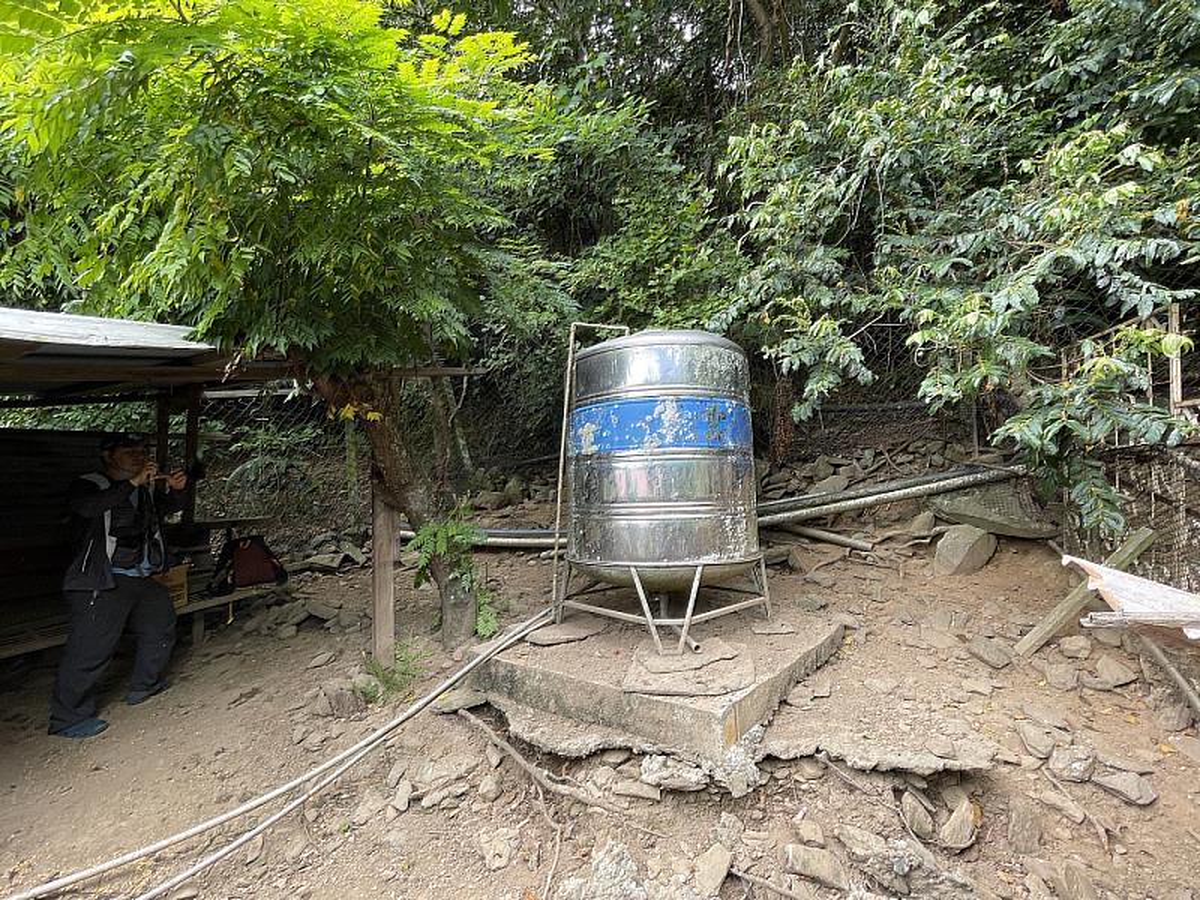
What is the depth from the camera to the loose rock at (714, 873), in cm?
268.2
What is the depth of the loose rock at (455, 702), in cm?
394.1
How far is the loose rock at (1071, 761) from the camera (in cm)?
322.9
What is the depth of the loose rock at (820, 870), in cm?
267.9
